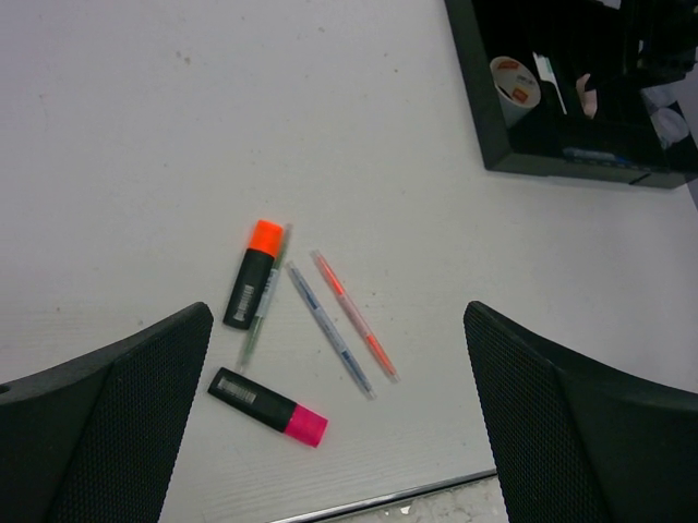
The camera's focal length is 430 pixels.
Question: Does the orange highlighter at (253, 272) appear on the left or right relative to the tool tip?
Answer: Left.

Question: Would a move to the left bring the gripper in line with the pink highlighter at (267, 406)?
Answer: Yes.

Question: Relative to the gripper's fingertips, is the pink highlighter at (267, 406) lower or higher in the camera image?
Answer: Lower.

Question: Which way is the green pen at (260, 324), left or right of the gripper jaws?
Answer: Left.

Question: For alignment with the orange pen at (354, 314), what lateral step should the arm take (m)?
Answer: 0.008m right.

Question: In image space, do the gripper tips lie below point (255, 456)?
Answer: No.

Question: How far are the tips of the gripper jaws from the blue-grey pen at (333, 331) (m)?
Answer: 0.256m.

